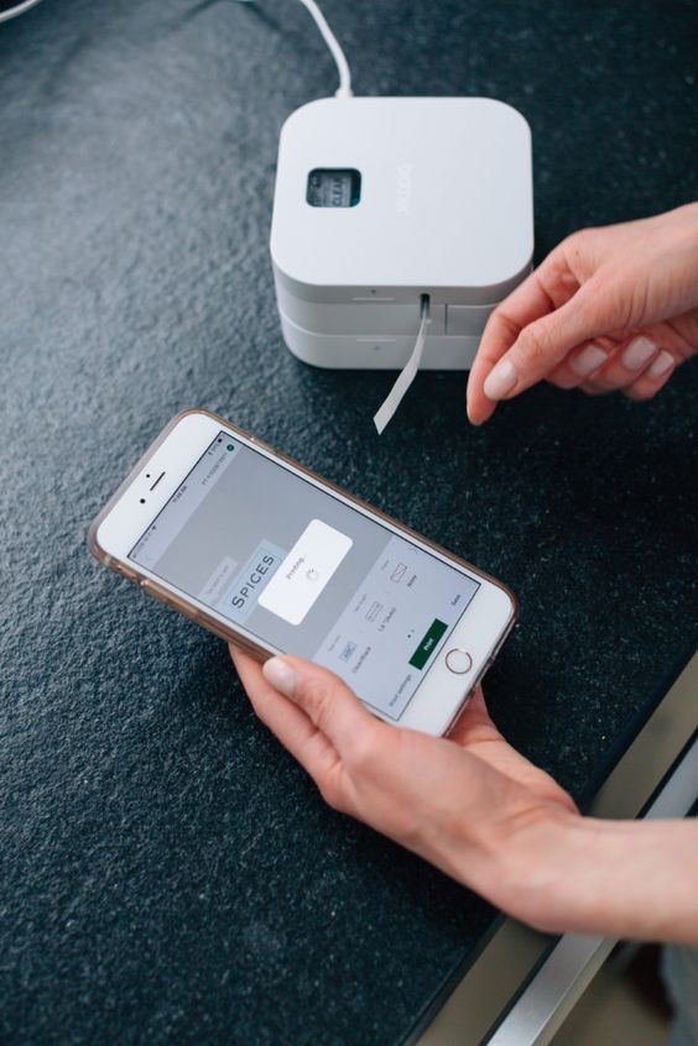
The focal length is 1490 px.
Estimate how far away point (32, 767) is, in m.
0.556
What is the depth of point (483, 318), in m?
0.584
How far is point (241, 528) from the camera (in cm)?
55.2
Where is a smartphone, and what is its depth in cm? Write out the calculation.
Position in the image: (303, 573)
Opposite edges: (125, 480), (485, 665)
Size in pixels = √((485 - 125)² + (665 - 480)²) = 405 px
Actual size ≈ 14.9 cm
Depth = focal length · actual size / size in pixels = 1490 · 14.9 / 405 = 54.8 cm
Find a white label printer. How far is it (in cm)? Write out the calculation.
Position in the image: (397, 226)
Opposite edges: (311, 362), (479, 98)
Size in pixels = √((479 - 311)² + (362 - 98)²) = 313 px
Actual size ≈ 12.3 cm
Depth = focal length · actual size / size in pixels = 1490 · 12.3 / 313 = 58.6 cm
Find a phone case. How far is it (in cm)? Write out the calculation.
Position in the image: (203, 615)
Opposite edges: (95, 518), (515, 596)
Size in pixels = √((515 - 95)² + (596 - 518)²) = 427 px
Actual size ≈ 15.5 cm
Depth = focal length · actual size / size in pixels = 1490 · 15.5 / 427 = 54.1 cm
